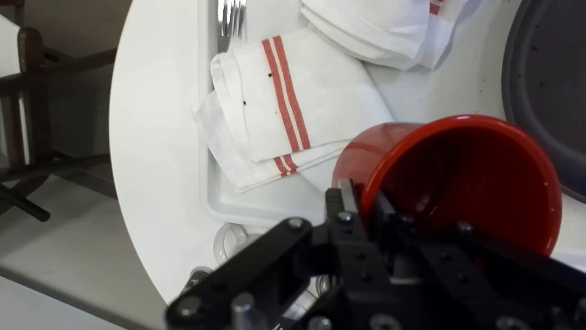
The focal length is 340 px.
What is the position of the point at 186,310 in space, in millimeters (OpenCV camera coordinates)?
(-26, 35, 81)

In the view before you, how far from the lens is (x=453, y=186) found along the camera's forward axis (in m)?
0.21

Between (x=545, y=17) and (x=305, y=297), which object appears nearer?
(x=545, y=17)

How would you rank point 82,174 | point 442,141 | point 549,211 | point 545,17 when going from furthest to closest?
1. point 82,174
2. point 545,17
3. point 442,141
4. point 549,211

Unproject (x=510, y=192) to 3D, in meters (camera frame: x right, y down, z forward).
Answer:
(0.107, 0.013, 0.165)

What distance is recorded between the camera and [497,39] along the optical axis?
36.1 cm

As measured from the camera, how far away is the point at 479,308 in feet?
0.26

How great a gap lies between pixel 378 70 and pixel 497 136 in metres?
0.27

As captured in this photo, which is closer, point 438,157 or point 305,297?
point 438,157

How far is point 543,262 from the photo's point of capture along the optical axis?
0.348 feet

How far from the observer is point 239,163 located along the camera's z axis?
1.467 feet

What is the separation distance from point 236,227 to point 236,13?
280mm

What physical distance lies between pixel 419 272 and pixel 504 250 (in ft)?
0.10

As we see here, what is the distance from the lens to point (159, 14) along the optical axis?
0.43 m

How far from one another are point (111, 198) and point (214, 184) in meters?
1.11

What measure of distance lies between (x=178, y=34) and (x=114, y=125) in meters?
0.17

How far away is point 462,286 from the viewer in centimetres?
8.8

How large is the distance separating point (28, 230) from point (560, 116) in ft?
4.57

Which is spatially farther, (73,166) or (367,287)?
(73,166)

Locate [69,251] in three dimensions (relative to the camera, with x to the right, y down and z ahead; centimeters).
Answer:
(-70.7, 27.4, 106.6)

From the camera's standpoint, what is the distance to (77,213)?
4.057 feet

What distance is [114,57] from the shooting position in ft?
3.51

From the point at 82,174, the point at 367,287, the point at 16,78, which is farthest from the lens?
the point at 82,174
